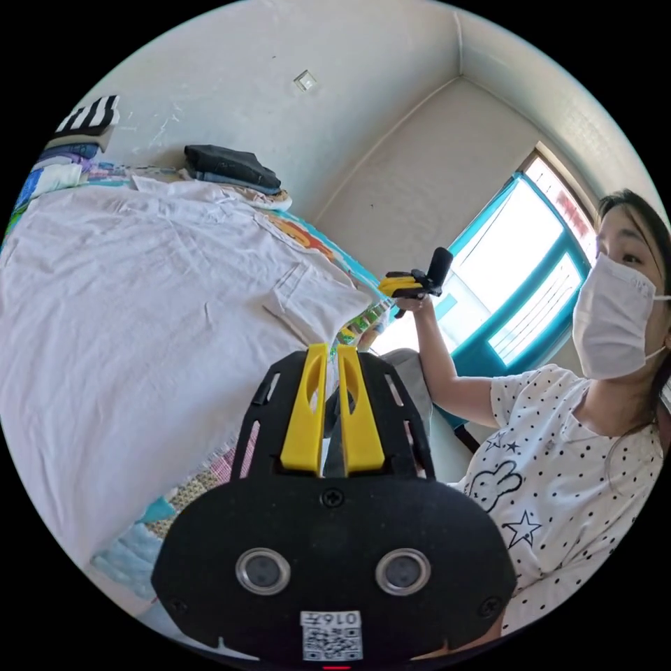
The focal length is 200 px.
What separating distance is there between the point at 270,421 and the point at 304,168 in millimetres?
1708

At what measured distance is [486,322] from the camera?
159.3 centimetres

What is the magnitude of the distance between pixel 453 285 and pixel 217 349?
2.123 metres

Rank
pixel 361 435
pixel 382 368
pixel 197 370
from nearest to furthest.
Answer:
pixel 361 435
pixel 382 368
pixel 197 370

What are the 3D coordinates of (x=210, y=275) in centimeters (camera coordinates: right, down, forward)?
(-17.4, -8.8, 22.3)

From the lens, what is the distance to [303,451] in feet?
0.206

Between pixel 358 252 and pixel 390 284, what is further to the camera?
pixel 358 252

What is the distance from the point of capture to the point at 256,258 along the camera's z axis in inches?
12.78

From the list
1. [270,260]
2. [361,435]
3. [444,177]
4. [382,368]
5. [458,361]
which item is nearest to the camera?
[361,435]

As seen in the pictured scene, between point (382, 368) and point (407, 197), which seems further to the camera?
point (407, 197)

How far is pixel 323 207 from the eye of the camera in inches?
66.50

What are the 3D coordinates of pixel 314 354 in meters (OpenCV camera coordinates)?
(-0.014, 0.007, 0.111)

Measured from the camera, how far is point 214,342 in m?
0.172

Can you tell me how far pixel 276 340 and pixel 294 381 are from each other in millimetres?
146

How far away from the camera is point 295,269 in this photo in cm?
39.4

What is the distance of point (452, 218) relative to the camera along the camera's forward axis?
1348mm

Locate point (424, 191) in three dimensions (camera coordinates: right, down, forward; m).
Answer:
(0.751, -1.318, 1.337)

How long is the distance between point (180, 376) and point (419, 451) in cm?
17.7

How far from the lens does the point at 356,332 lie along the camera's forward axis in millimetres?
402

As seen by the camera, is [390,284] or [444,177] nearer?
[390,284]

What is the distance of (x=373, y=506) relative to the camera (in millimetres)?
42

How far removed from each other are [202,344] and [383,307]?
566 mm

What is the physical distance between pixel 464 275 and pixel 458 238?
0.385 meters
